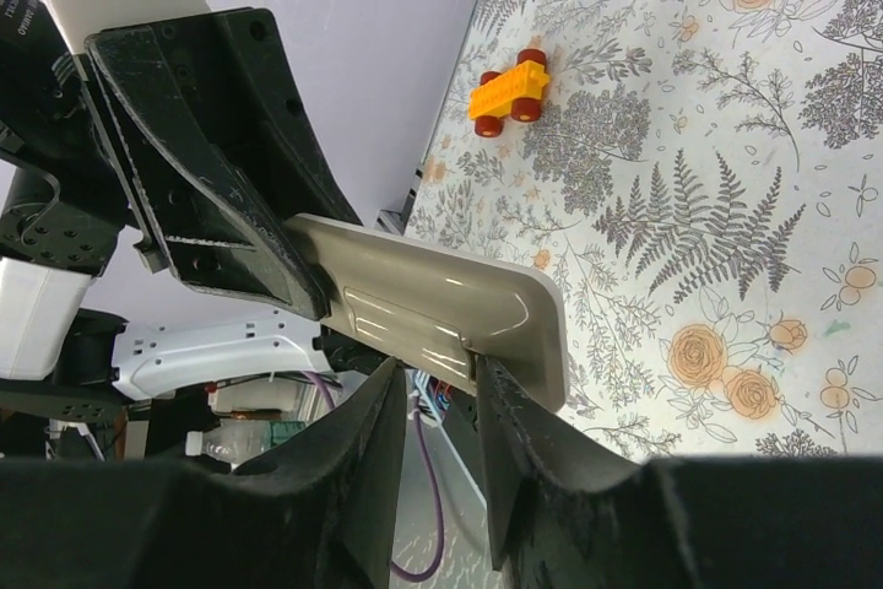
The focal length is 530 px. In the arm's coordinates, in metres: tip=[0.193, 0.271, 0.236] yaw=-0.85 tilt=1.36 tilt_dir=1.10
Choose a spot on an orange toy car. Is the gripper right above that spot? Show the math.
Orange toy car: pixel (509, 92)
Going straight down, the gripper lands at: (850, 397)
Gap right in the image ≈ -0.215 m
Gap up in the image ≈ 0.299 m
Image right, in the arm's axes = (cos(yaw), sin(yaw)) = (cos(-0.85), sin(-0.85)) = (0.660, -0.751)
Image up, in the arm's axes = (-sin(yaw), cos(yaw)) = (0.751, 0.660)
Move = gap right × image right + gap up × image up = -0.215 × (0.660, -0.751) + 0.299 × (0.751, 0.660) = (0.083, 0.359) m
Target = tip + move = (0.193, 0.271) + (0.083, 0.359) = (0.276, 0.630) m
Distance to move = √(0.083² + 0.359²) = 0.368 m
Lined up (within 0.02 m)? 0.368 ≥ 0.02, so no
